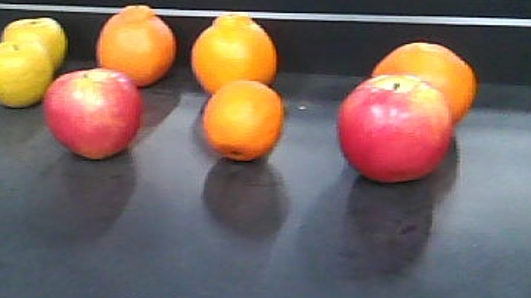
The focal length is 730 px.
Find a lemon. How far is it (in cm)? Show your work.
Location: (18, 67)
Edge pixels: (16, 42), (20, 107)
Size in the image = √((20 − 16)² + (107 − 42)²) = 65 px
Real size ≈ 7.8 cm
Depth = focal length × real size / size in the image = 730 × 7.8 / 65 = 87.6 cm
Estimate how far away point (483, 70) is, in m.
0.839
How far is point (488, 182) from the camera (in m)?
0.652
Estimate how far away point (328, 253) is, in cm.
57.5
